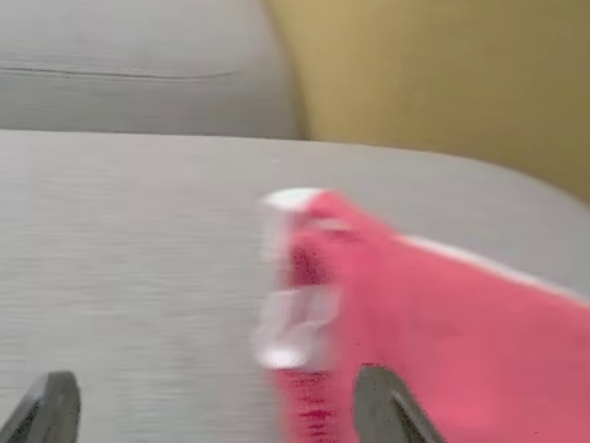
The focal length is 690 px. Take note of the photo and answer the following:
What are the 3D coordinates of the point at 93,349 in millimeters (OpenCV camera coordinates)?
(-58, 36, 191)

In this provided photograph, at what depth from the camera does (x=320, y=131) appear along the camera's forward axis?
52.9 cm

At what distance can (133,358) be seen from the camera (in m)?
0.191

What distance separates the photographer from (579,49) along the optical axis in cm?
43.9

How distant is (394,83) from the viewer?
0.476 meters

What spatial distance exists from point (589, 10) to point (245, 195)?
252 millimetres

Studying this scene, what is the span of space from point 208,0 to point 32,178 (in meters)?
0.307

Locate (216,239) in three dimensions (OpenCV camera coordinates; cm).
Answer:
(-2.9, 0.6, 25.3)

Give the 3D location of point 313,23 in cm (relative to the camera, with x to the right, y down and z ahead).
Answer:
(1.1, -14.6, 55.5)

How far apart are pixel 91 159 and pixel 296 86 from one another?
24.6cm

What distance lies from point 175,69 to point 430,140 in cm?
17.1

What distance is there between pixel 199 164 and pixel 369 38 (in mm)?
229

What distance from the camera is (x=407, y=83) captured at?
1.541ft

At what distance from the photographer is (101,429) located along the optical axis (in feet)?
0.551

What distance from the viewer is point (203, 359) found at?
0.646 ft

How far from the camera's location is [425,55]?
0.455 m

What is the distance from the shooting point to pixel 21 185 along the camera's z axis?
0.862ft
